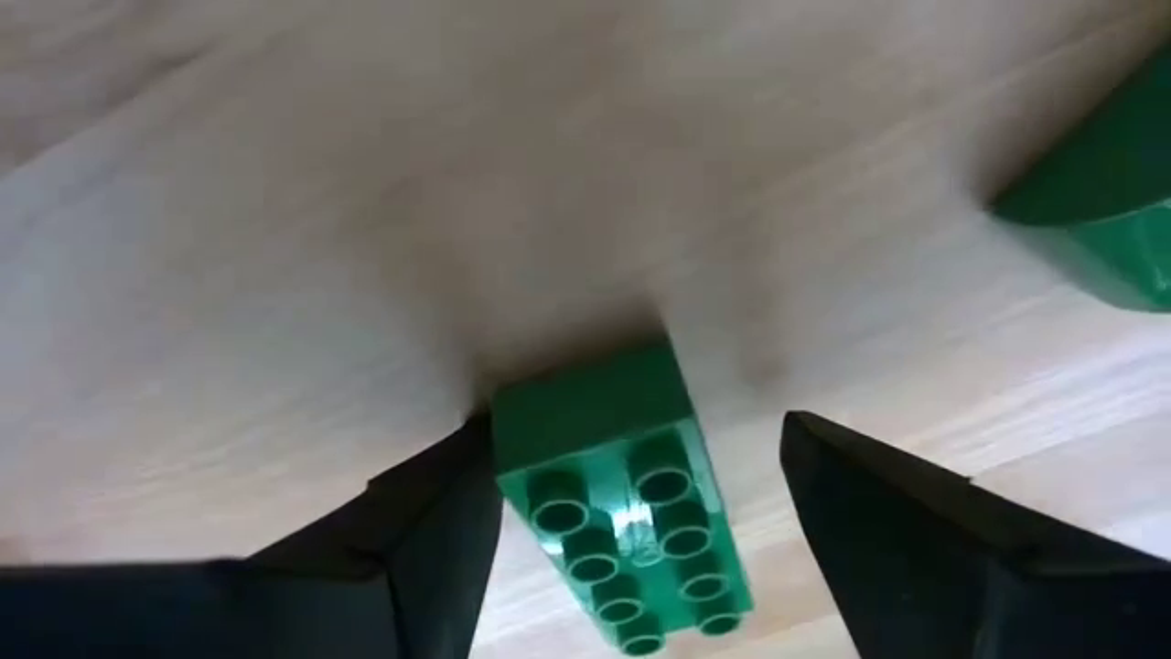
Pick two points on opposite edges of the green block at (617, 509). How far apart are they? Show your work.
Physical span ≈ 2.9 cm
Opposite edges: (537, 536), (715, 478)
Apparent span = √((715 - 537)² + (536 - 478)²) = 187 px
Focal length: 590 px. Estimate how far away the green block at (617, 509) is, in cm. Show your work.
Depth = focal length · physical span / apparent span = 590 · 2.9 / 187 = 9.1 cm
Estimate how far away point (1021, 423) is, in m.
0.124
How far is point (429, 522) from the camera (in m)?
0.064
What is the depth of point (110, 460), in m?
0.097
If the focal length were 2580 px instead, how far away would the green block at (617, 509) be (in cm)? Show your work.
Depth = focal length · physical span / apparent span = 2580 · 2.9 / 187 = 40.0 cm
